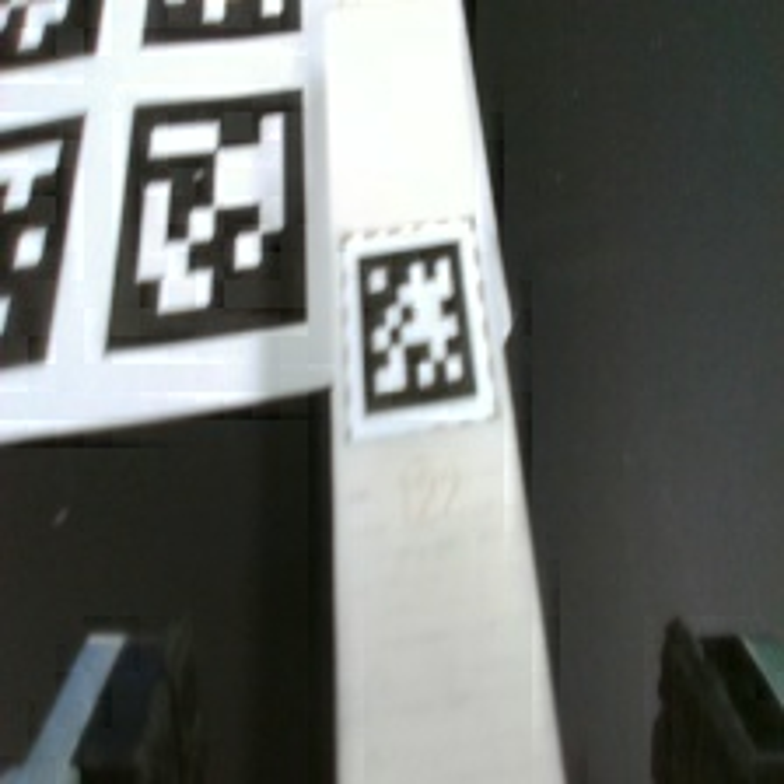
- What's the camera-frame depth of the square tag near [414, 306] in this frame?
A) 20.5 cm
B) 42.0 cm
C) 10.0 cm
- C
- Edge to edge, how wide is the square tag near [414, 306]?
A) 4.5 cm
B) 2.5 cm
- B
